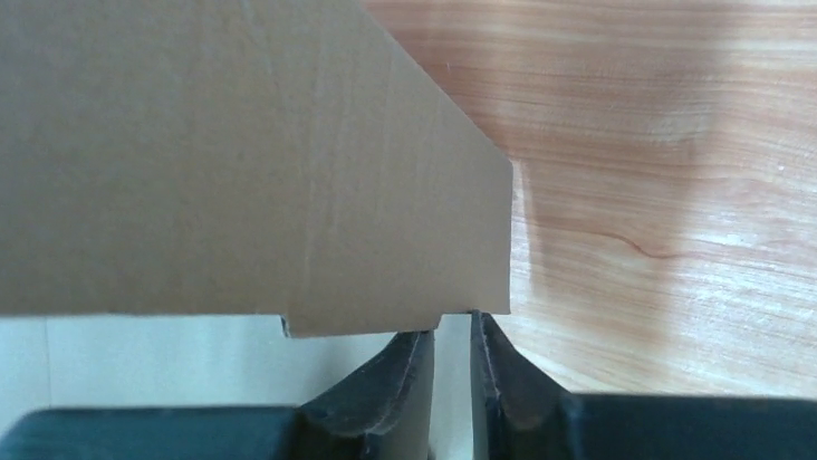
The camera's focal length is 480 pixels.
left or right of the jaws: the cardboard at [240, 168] left
